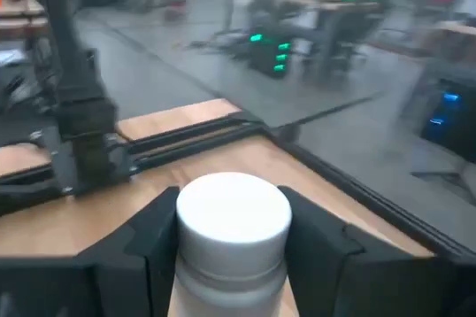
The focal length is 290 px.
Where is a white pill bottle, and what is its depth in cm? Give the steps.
Position in the image: (234, 214)
Edges: (179, 243), (283, 248)
Size in pixels = sqrt((283 - 179)^2 + (248 - 243)^2) = 104 px
Actual size: about 3.1 cm
Depth = focal length * actual size / size in pixels = 290 * 3.1 / 104 = 8.6 cm
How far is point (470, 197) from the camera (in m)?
1.80
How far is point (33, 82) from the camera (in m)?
2.28
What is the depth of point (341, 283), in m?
0.06
